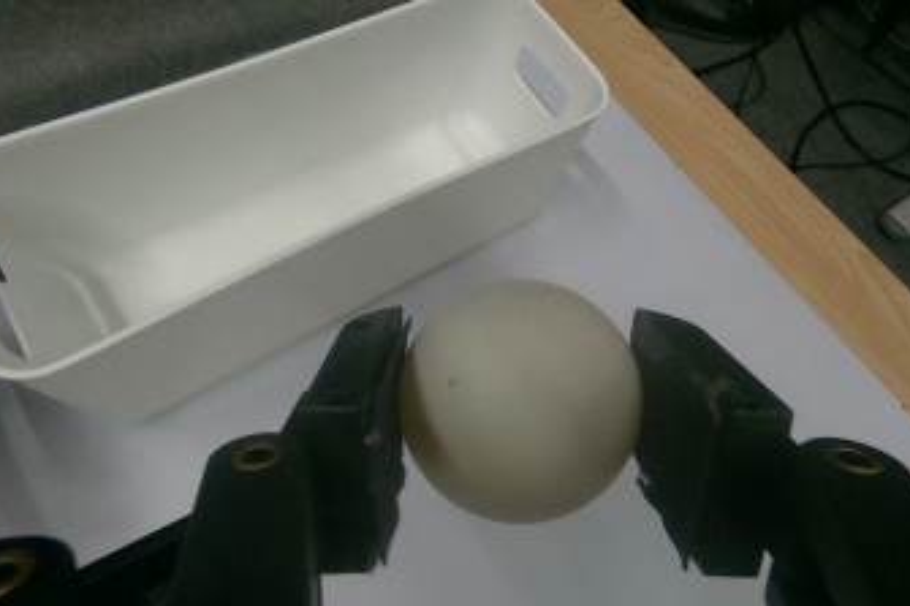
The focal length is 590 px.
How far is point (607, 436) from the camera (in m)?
0.084
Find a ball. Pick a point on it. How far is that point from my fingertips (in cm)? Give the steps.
Where the fingertips would meet: pixel (504, 360), depth ≈ 11.2 cm
Ball: pixel (517, 398), depth ≈ 8.0 cm
Forward = object depth − fingertip depth = 8.0 − 11.2 = -3.2 cm
Right of the fingertips ≈ -0.1 cm
Down from the fingertips ≈ 0.3 cm
Total distance = √(forward² + right² + down²) = √((-3.2)² + (-0.1)² + 0.3²) = 3.2 cm
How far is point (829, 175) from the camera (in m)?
1.282
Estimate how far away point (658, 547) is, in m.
0.293
